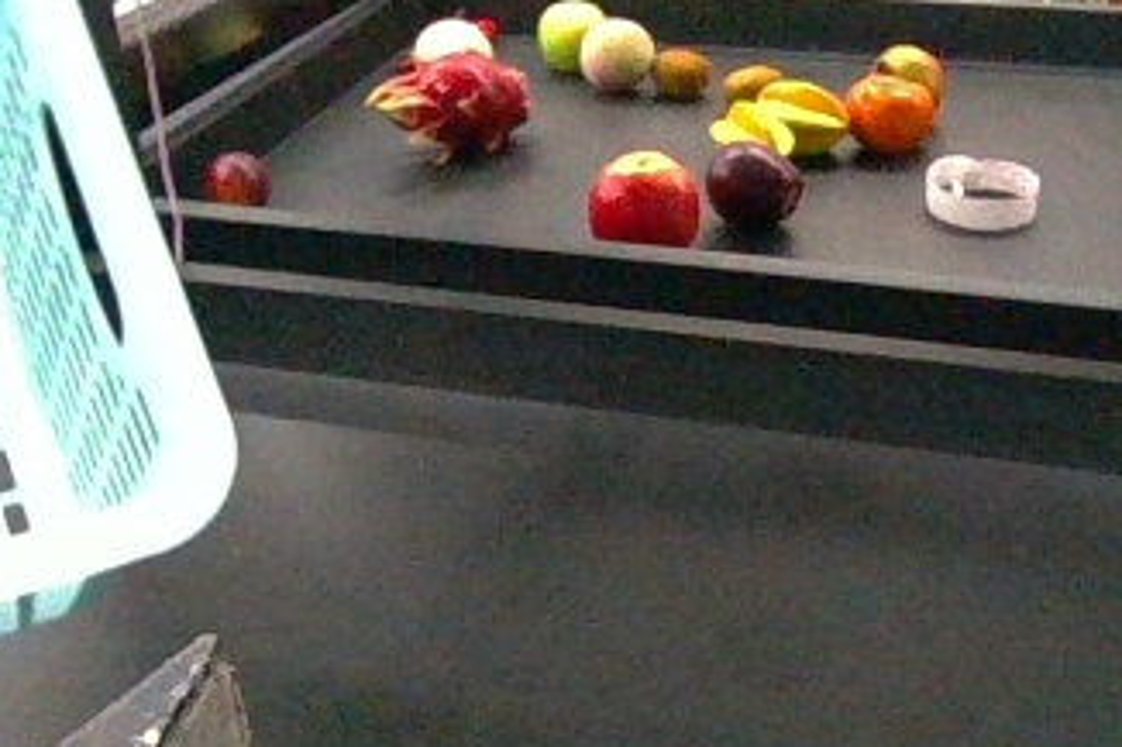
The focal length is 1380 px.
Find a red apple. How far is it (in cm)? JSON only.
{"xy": [645, 201], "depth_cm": 111.7}
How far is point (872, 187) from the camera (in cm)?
125.8
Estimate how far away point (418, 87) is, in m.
1.308
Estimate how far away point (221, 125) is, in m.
1.293
